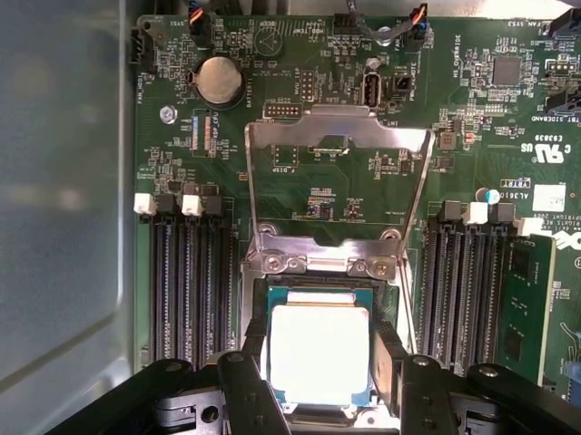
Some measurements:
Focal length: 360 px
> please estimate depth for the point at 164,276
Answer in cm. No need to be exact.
16 centimetres
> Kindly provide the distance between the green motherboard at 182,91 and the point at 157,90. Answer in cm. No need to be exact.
1 centimetre
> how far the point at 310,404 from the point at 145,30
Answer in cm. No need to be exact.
18 centimetres
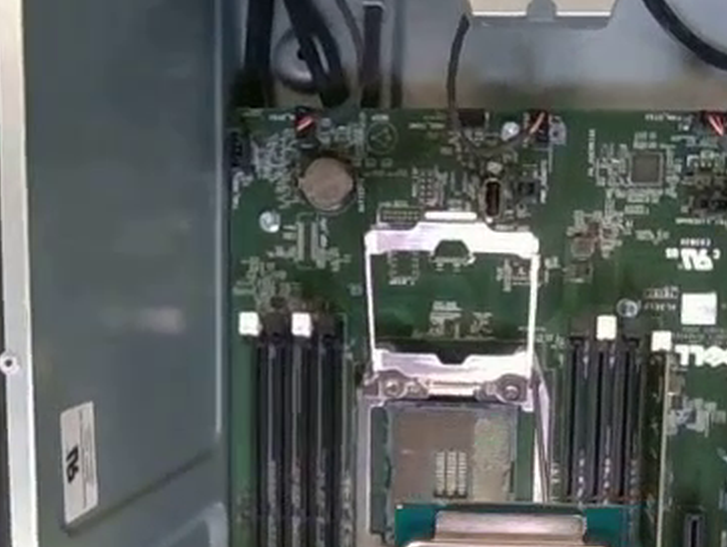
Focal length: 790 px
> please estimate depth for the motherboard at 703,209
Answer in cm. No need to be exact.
29 centimetres
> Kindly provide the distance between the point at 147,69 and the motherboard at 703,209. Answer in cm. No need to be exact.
20 centimetres
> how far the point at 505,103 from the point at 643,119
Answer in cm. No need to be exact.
6 centimetres
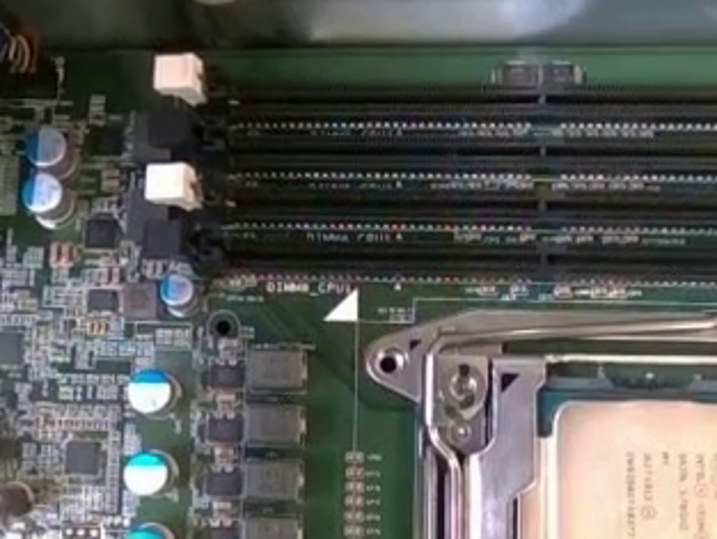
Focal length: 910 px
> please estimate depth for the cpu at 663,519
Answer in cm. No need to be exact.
16 centimetres
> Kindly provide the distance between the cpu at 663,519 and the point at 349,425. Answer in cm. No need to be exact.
6 centimetres
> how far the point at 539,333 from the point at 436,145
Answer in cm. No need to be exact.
4 centimetres
